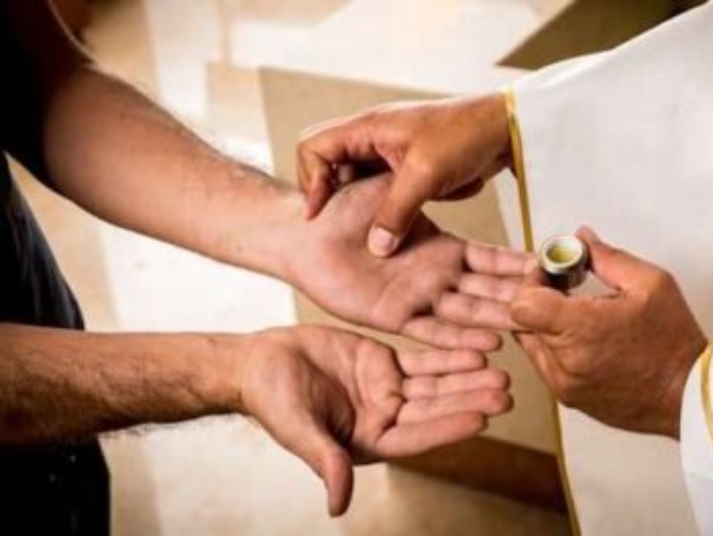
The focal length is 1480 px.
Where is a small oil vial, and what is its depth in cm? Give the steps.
Position in the image: (563, 261)
Endpoints: (561, 235), (567, 290)
Apparent size = sqrt((567 - 561)^2 + (290 - 235)^2) = 55 px
Physical size: about 3.8 cm
Distance = focal length * physical size / apparent size = 1480 * 3.8 / 55 = 102.3 cm
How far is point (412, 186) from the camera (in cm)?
109.9
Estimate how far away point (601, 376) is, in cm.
99.6
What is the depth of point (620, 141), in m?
1.117
